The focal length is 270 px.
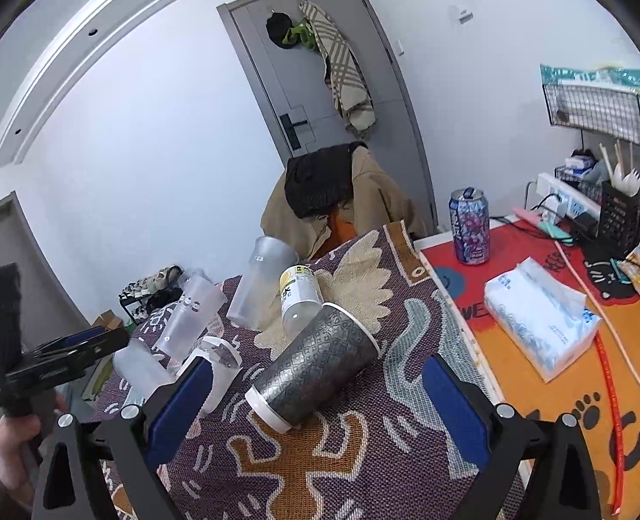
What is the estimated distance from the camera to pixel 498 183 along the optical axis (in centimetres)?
88.8

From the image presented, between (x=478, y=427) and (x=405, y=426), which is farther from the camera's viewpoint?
(x=405, y=426)

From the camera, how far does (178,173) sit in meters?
1.526

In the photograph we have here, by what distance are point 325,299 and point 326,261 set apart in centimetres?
7.1

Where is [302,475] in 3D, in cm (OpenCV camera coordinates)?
(-1.6, 20.8, 19.5)

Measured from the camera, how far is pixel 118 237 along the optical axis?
166.8cm

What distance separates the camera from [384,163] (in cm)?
157.6

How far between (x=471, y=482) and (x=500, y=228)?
45.1 centimetres

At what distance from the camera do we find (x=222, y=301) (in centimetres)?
46.5

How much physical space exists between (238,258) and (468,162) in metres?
1.580

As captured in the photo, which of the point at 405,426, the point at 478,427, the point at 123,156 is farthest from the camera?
the point at 123,156

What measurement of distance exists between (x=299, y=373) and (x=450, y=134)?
1349 mm

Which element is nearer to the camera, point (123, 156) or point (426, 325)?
point (426, 325)

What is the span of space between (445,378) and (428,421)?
0.169 metres

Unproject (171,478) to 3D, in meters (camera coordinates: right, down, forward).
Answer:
(-0.188, 0.269, 0.206)

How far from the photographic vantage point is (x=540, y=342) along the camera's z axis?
183 mm

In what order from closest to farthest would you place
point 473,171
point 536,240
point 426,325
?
point 426,325 < point 536,240 < point 473,171

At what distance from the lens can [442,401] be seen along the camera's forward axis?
0.086 metres

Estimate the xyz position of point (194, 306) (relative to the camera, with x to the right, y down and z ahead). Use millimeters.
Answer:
(-220, 79, 425)

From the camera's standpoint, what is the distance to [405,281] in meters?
0.400

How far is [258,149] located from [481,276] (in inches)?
58.98

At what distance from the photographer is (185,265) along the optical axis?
184.3 centimetres

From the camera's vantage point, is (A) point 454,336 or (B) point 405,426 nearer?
(B) point 405,426
